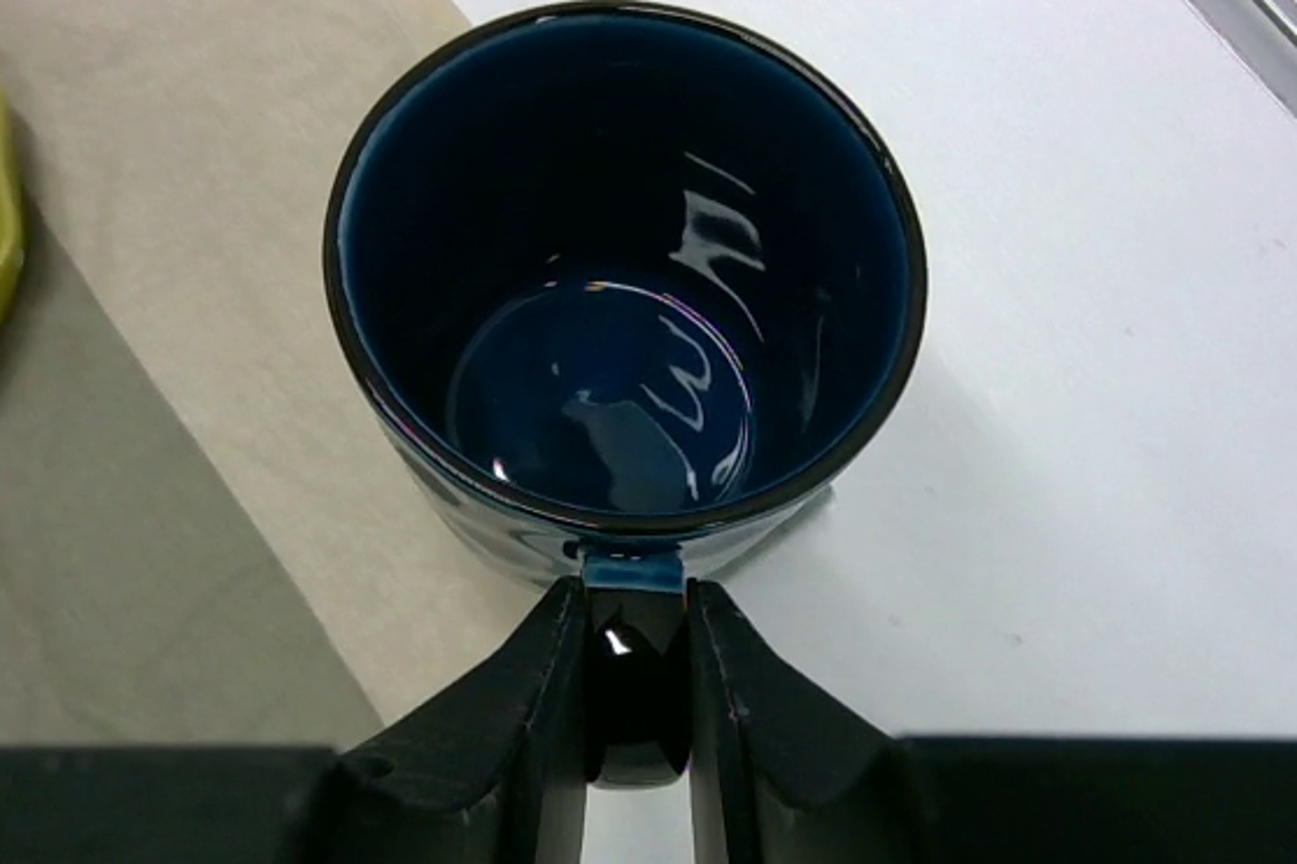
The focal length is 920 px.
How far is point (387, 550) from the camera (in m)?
0.274
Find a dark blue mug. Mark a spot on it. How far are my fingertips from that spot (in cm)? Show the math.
Where the fingertips would meet: at (637, 598), depth: about 14.9 cm
Dark blue mug: at (627, 250), depth: about 18.9 cm
Forward = object depth - fingertip depth = 18.9 - 14.9 = 4.0 cm
Right of the fingertips: about -0.2 cm
Down from the fingertips: about -6.6 cm
Distance = sqrt(forward^2 + right^2 + down^2) = sqrt(4.0^2 + (-0.2)^2 + (-6.6)^2) = 7.7 cm
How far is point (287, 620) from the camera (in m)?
0.267
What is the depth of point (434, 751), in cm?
7.8
